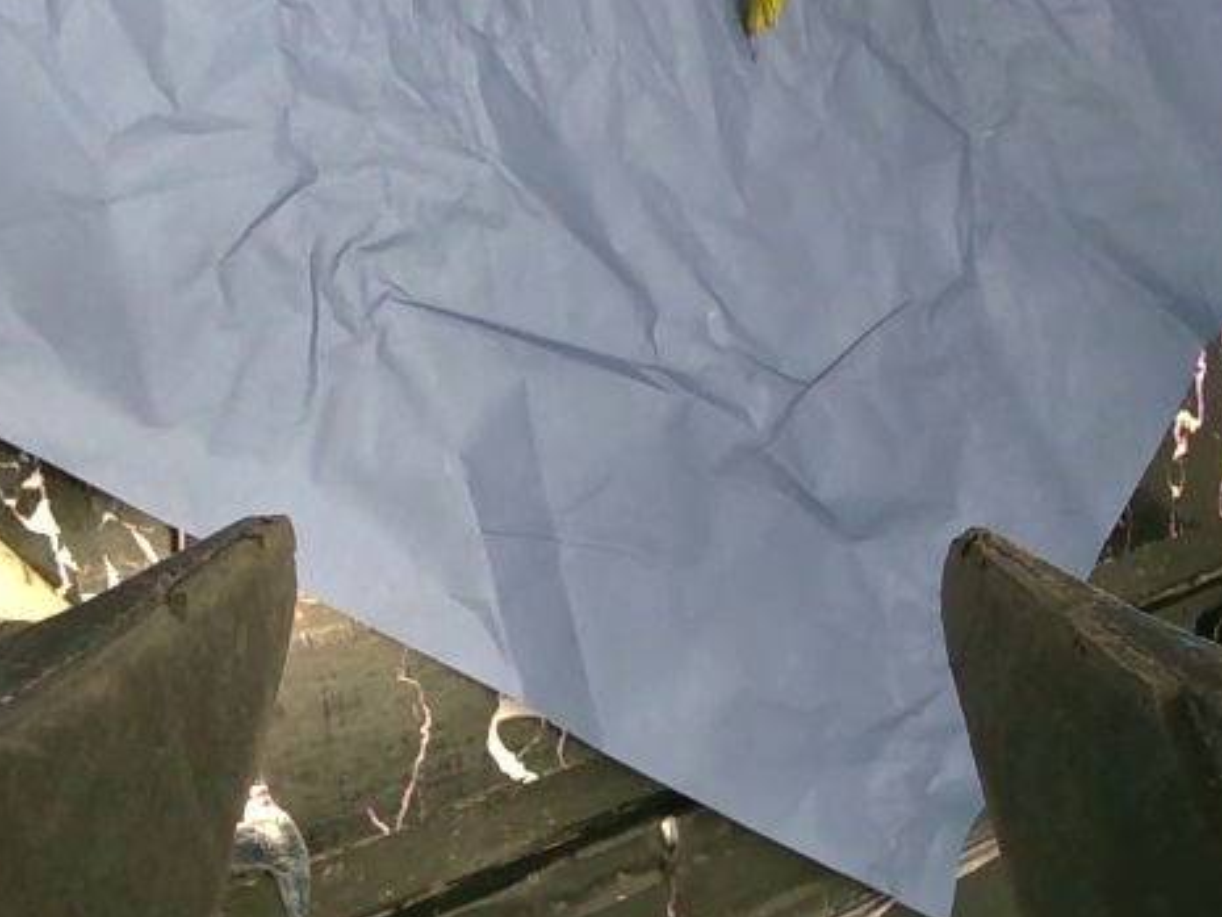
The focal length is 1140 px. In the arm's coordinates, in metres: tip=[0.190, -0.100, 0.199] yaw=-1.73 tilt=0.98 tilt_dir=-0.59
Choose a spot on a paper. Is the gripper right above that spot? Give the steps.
Paper: pixel (198, 95)
Spot straight below the gripper: (268, 463)
Error right in the image ≈ -0.016 m
Error up in the image ≈ 0.097 m
Image right, in the arm's axes = (cos(yaw), sin(yaw)) = (cos(-1.73), sin(-1.73)) = (-0.159, -0.987)
Image up, in the arm's axes = (-sin(yaw), cos(yaw)) = (0.987, -0.159)
Move = error right · image right + error up · image up = -0.016 · (-0.159, -0.987) + 0.097 · (0.987, -0.159) = (0.098, 0.000) m
Target = tip + move = (0.190, -0.100) + (0.098, 0.000) = (0.288, -0.100) m
Distance to move = √(0.098² + 0.000²) = 0.098 m
Lined up (within 0.02 m)? 0.098 ≥ 0.02, so no
